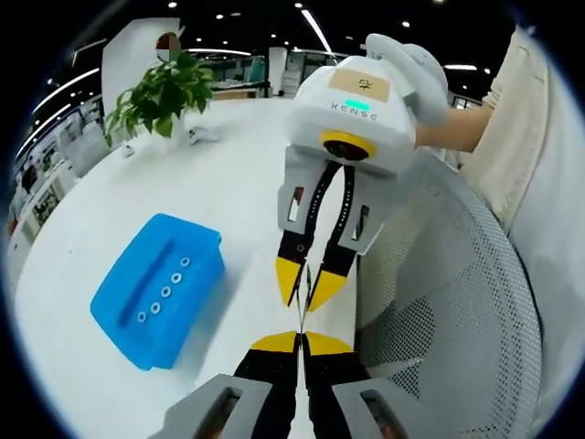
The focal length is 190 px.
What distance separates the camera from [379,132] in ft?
0.209

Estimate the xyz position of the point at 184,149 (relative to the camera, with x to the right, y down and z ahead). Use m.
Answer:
(-0.375, -0.277, 0.476)

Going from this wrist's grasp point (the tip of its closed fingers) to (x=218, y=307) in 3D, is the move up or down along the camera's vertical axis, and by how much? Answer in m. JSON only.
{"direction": "down", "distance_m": 0.021}

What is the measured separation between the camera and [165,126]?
1.228 feet

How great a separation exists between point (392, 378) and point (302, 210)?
214 mm

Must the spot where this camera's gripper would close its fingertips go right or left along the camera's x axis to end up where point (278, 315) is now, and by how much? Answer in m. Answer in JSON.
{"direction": "left", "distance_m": 0.031}

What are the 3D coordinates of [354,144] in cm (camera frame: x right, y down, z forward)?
(2.1, -3.9, 7.1)

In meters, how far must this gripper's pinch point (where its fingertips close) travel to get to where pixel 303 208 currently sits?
0.083

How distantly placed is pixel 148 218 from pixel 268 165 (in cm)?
28.4

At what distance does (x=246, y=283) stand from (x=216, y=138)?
515 mm

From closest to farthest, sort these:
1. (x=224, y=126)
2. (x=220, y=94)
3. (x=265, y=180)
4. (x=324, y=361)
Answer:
(x=324, y=361) < (x=265, y=180) < (x=224, y=126) < (x=220, y=94)

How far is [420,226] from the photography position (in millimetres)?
229

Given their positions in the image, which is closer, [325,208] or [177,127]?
[325,208]

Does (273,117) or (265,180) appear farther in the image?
(273,117)

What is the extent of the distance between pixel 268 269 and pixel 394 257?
0.176m

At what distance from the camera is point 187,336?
0.536ft

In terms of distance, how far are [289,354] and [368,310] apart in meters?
0.197

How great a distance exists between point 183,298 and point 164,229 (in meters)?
0.126

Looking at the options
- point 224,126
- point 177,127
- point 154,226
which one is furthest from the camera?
point 224,126

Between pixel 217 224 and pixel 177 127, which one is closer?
pixel 217 224

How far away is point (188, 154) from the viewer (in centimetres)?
45.2

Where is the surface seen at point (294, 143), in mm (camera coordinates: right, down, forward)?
(-5, -55, 103)

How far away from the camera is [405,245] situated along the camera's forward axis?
0.245 meters

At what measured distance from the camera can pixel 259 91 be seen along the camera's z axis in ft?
5.085

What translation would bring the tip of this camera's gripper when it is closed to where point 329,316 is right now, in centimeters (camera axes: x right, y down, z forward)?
(2.6, 3.0, 8.7)

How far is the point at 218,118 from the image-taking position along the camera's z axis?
73.8 cm

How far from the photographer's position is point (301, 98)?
64 millimetres
